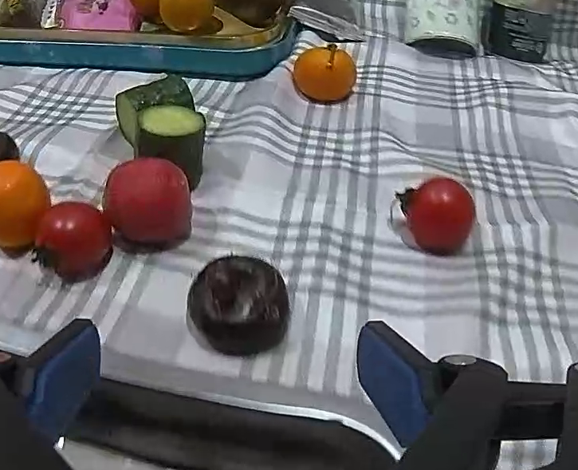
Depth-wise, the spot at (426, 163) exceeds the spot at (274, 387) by 12.3 cm.
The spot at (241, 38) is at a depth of 39.5 cm.
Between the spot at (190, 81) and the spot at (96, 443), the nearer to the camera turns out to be the spot at (96, 443).
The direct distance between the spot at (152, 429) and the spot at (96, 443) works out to 2.6 cm.
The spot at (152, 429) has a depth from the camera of 20.8 cm.
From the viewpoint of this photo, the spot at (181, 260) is 27.3 cm away.
